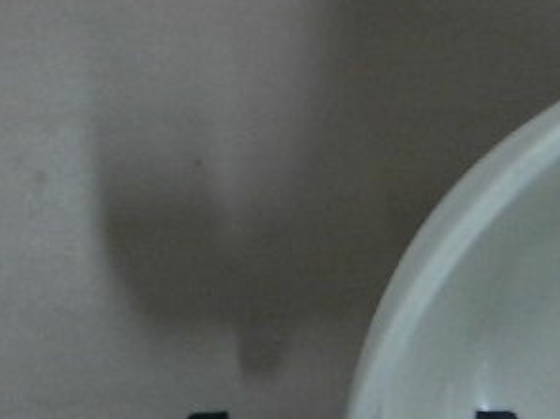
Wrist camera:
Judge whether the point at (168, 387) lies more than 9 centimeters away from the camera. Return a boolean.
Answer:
true
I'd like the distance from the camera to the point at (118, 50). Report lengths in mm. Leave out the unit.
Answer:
187
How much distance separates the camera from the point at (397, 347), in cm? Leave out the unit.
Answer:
18.2
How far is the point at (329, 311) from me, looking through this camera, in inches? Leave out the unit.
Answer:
8.0
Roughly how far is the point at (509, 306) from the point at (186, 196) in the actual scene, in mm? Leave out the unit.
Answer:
74
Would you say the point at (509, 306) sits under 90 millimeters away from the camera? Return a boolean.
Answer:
false
